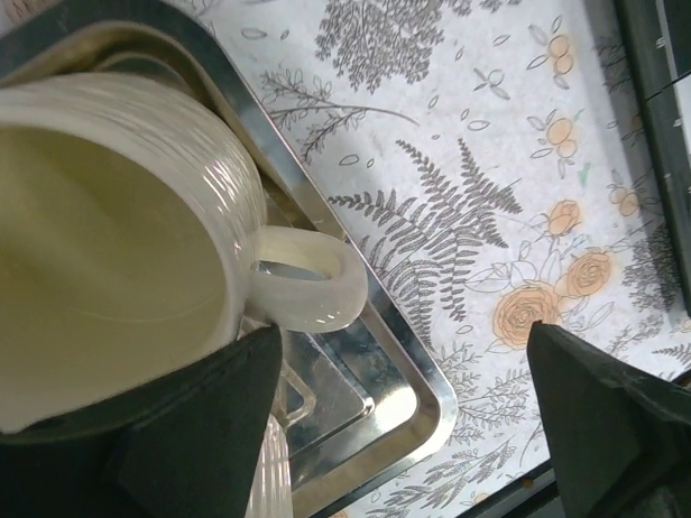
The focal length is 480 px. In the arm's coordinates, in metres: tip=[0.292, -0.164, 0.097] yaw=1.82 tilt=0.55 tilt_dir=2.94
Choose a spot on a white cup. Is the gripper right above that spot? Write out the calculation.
White cup: pixel (104, 238)
Going straight down, the gripper lands at: (361, 249)
Error right in the picture: about -0.102 m
Error up in the picture: about 0.016 m
Picture right, in the arm's axes = (cos(yaw), sin(yaw)) = (cos(1.82), sin(1.82)) = (-0.247, 0.969)
Picture up, in the arm's axes = (-sin(yaw), cos(yaw)) = (-0.969, -0.247)
Move = error right * picture right + error up * picture up = -0.102 * (-0.247, 0.969) + 0.016 * (-0.969, -0.247) = (0.010, -0.103) m
Goal = tip + move = (0.292, -0.164) + (0.010, -0.103) = (0.302, -0.267) m
Distance to move = sqrt(0.010^2 + (-0.103)^2) = 0.103 m
Lined up (within 0.02 m)? 0.103 >= 0.02, so no
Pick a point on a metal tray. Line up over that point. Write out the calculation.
Metal tray: pixel (366, 400)
Going straight down, the gripper lands at: (361, 249)
Error right in the picture: about -0.001 m
Error up in the picture: about -0.088 m
Picture right, in the arm's axes = (cos(yaw), sin(yaw)) = (cos(1.82), sin(1.82)) = (-0.247, 0.969)
Picture up, in the arm's axes = (-sin(yaw), cos(yaw)) = (-0.969, -0.247)
Move = error right * picture right + error up * picture up = -0.001 * (-0.247, 0.969) + (-0.088) * (-0.969, -0.247) = (0.086, 0.021) m
Goal = tip + move = (0.292, -0.164) + (0.086, 0.021) = (0.378, -0.143) m
Distance to move = sqrt(0.086^2 + 0.021^2) = 0.089 m
Lined up already (within 0.02 m)? 0.089 >= 0.02, so no
